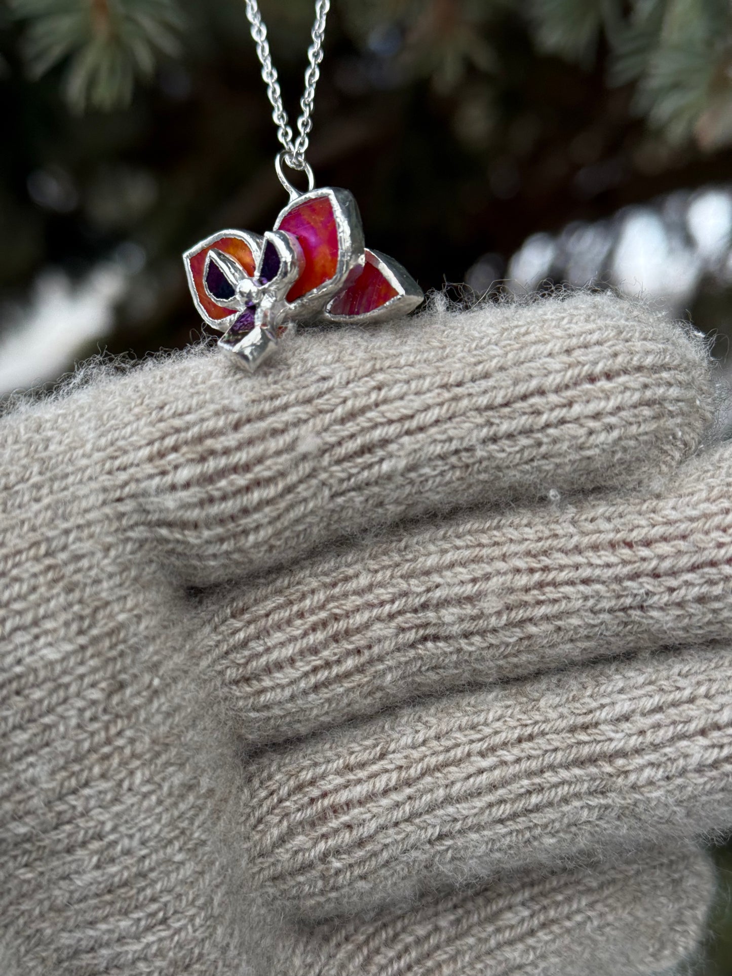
> Please check if the pendant near (295, 276)'s width goes beyond 0.05 meters.
no
> What's the range from the camera to the orange glass petal near (200, 267), in m?
approximately 0.170 meters
> Please work out how wide the orange glass petal near (200, 267) is. (in m)
approximately 0.011 meters
> Estimate the camera's range to the pendant near (295, 276). (in m)
approximately 0.162 meters
> What's the range from the camera to the pink glass petal near (312, 242), in m?
approximately 0.163 meters
